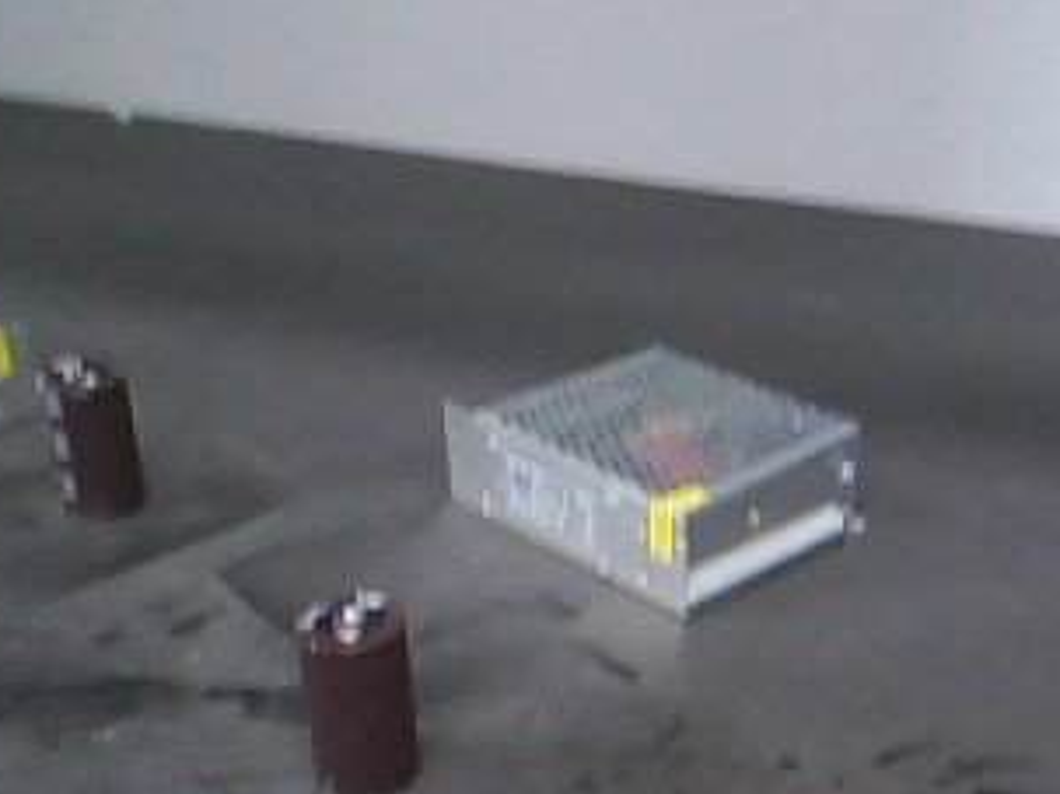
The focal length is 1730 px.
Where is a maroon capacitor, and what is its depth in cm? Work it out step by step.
Pixel: (348, 638)
Edge pixels: (310, 702), (411, 689)
Span in the image = √((411 - 310)² + (702 - 689)²) = 102 px
Physical span ≈ 2.7 cm
Distance from the camera = focal length × physical span / span in the image = 1730 × 2.7 / 102 = 45.8 cm
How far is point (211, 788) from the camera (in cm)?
49.8
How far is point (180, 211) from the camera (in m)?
0.96
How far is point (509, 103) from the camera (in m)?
1.05
